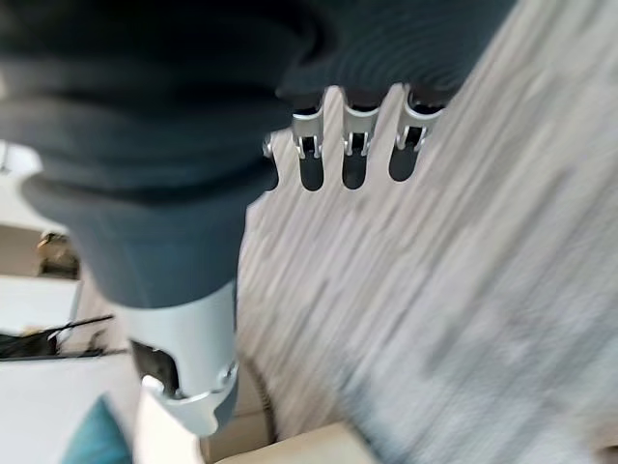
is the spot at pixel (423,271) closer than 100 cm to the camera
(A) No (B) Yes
B
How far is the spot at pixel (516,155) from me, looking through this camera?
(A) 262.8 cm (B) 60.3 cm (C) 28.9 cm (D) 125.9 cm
B
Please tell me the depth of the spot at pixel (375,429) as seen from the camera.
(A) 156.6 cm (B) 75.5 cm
B
